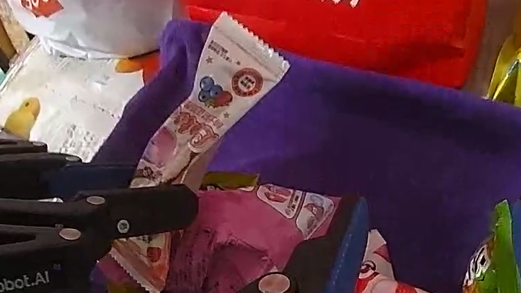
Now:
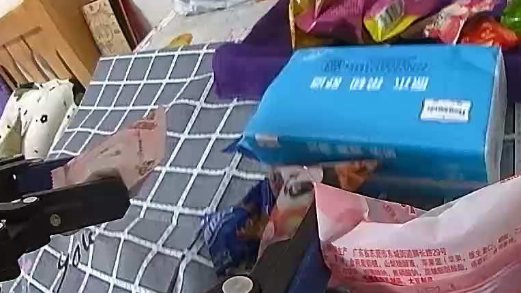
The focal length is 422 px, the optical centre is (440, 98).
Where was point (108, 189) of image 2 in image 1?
moved
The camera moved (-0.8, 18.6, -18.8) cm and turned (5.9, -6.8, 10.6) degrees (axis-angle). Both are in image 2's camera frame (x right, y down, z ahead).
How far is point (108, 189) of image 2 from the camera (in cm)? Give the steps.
In image 1: it moved, so can't triangulate
Depth: about 13.6 cm
